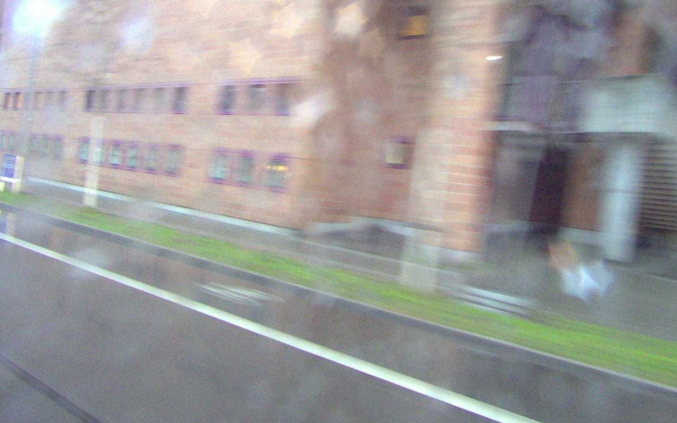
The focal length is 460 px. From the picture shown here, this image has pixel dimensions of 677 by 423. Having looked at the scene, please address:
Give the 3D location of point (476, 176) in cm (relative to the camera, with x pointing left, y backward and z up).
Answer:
(-303, -983, 75)

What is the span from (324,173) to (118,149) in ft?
31.5

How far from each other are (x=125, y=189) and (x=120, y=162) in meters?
0.99

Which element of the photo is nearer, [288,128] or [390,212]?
[288,128]

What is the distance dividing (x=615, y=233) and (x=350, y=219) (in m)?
7.54

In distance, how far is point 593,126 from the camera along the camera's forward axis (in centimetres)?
1224

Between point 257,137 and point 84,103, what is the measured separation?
10391 mm

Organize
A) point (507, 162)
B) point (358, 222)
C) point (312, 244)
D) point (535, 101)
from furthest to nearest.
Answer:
point (507, 162)
point (358, 222)
point (312, 244)
point (535, 101)

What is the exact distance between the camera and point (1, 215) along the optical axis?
626 inches

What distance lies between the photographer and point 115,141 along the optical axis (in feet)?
57.9

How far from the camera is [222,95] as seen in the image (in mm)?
14243

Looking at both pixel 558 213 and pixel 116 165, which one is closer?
pixel 116 165

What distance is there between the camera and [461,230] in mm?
9817

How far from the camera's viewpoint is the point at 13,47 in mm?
23771

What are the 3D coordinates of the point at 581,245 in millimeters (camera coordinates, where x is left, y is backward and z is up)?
(-8345, -15185, -1124)

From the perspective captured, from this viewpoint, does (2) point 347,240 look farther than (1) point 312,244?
Yes

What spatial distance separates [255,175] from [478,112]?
6410 millimetres

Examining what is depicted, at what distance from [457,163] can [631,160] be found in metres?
5.97

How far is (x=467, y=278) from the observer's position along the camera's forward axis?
8.84 metres

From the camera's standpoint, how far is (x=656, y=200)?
48.3 feet

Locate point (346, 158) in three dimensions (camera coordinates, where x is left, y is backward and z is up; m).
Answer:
(-0.24, -13.47, 1.49)

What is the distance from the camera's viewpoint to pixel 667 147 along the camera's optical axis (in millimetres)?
12336

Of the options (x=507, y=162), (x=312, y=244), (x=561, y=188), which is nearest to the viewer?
(x=312, y=244)
